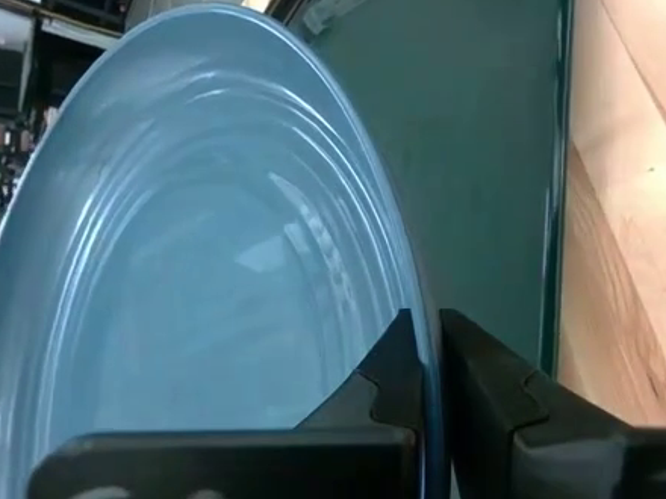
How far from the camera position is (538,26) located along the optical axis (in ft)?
0.942

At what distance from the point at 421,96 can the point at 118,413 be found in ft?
0.958

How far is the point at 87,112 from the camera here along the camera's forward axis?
202 mm

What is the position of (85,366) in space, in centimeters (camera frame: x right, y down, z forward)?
(-10.3, 4.9, 21.6)

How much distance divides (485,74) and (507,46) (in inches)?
0.89

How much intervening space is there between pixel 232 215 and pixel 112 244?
0.071 metres

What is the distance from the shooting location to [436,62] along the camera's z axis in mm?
361

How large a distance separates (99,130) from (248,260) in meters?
0.091

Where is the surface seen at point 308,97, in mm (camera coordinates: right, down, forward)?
(-6, -41, 133)

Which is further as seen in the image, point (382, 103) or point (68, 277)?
point (382, 103)

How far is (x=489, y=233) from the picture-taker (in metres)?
0.304

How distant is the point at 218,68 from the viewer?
0.162 m

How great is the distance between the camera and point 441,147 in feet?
1.143

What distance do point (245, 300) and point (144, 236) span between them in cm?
6.0

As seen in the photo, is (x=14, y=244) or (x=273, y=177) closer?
(x=273, y=177)

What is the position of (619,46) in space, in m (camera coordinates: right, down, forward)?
(0.153, -0.109, 0.245)

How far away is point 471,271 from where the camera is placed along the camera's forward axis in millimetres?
313

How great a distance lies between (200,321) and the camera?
0.182 metres

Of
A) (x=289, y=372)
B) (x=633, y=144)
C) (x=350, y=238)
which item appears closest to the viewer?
(x=350, y=238)

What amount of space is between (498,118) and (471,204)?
0.190ft

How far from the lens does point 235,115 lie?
16.3 cm

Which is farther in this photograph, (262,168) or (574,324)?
(574,324)

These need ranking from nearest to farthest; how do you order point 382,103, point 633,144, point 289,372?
point 289,372, point 633,144, point 382,103
